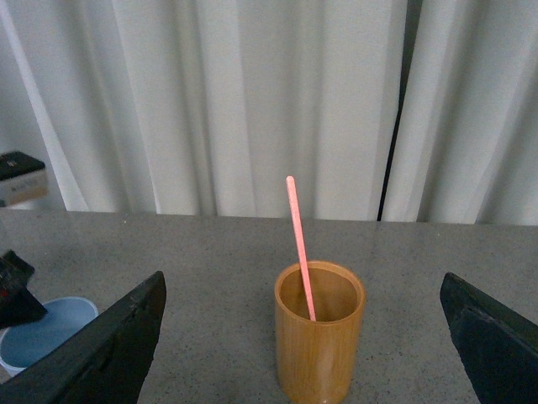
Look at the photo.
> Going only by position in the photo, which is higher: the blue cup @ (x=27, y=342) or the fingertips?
the fingertips
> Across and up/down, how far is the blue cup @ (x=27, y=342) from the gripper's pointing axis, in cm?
left 23.3 centimetres, down 19.4 centimetres
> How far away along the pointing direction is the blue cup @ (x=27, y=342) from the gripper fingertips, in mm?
126 millimetres
